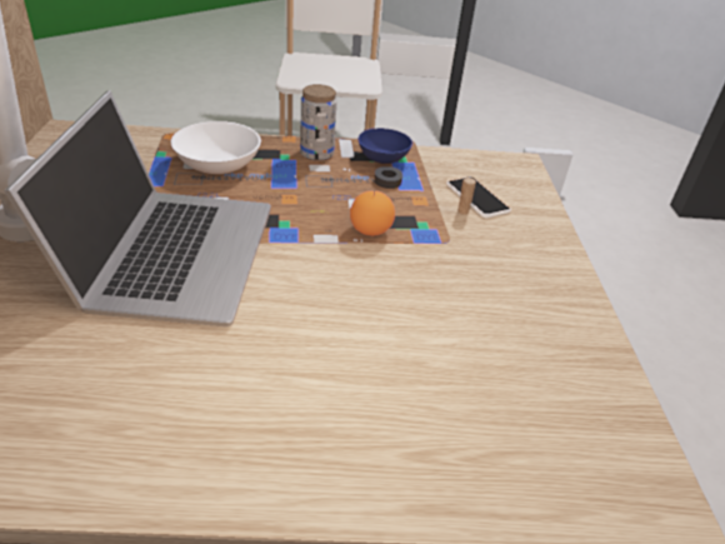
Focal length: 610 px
Work out how far pixel (x=376, y=81) is from the camera's viewpoint. In centimeters, please.
257.1cm.

Distance of the laptop @ (x=134, y=229) relative to the bowl @ (x=384, y=144), in centimeters?
58.7cm.

what is the distance from camera to pixel (x=394, y=170) minus the distance to the laptop @ (x=134, y=229)
In centimeters, please.
21.8cm.

how far is it pixel (x=115, y=190) to pixel (x=376, y=81)
In centimeters, please.
177.1cm.

Which one is more distant from the lens: pixel (x=123, y=241) or the bowl @ (x=384, y=144)?
The bowl @ (x=384, y=144).

What is the true 3D distance from pixel (x=24, y=239) to pixel (x=394, y=170), in centimeters?
69.4cm.

Can you tell how far pixel (x=134, y=280) is from the camera, in centimeters?
93.9cm.

